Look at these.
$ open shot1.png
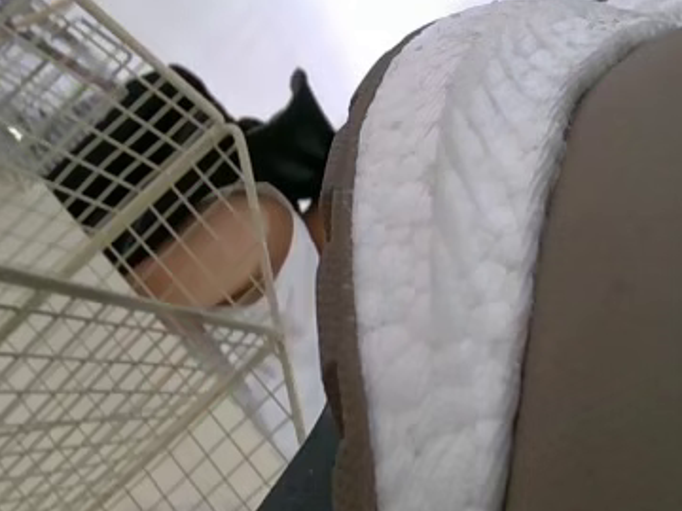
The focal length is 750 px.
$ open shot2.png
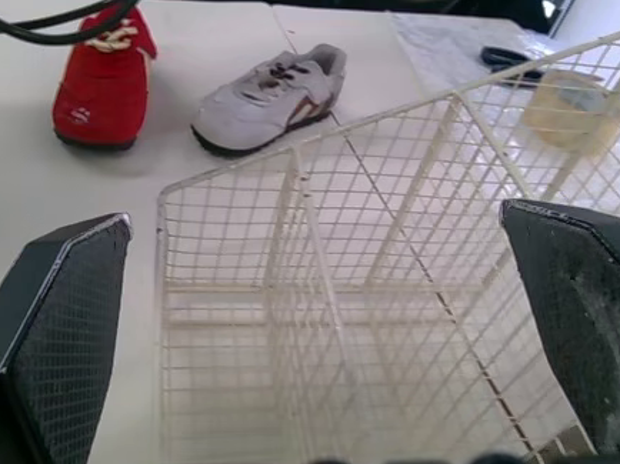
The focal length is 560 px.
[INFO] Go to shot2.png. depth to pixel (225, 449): 30 centimetres
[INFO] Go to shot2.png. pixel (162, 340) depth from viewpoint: 34 centimetres
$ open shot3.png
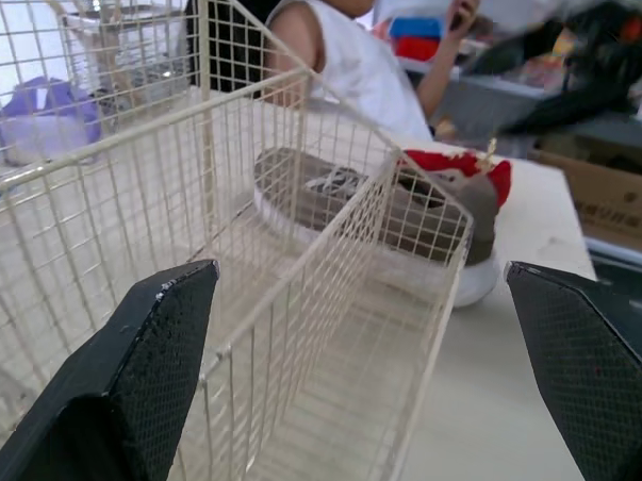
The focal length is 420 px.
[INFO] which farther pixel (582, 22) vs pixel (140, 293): Pixel (582, 22)
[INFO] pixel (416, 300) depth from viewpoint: 37 centimetres
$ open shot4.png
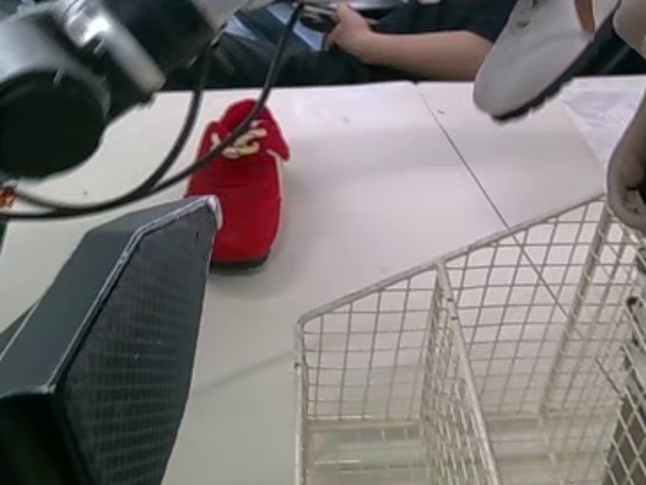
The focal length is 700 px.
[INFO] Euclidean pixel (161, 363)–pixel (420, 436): 34 centimetres
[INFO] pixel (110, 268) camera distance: 7 centimetres
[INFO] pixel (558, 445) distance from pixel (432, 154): 34 centimetres
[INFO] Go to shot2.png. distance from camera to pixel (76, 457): 7 centimetres
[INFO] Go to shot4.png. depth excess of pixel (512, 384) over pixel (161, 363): 35 centimetres
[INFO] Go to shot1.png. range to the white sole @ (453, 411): 6 centimetres
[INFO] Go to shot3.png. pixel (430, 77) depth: 112 centimetres
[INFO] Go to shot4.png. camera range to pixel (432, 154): 67 centimetres
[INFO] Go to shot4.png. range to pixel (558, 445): 40 centimetres
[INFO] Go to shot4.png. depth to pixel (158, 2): 36 centimetres
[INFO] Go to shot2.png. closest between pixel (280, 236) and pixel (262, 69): Pixel (280, 236)
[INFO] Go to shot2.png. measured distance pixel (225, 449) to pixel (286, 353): 8 centimetres
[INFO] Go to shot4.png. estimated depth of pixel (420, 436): 40 centimetres
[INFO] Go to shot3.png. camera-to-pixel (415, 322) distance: 35 centimetres
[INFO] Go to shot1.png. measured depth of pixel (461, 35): 7 centimetres
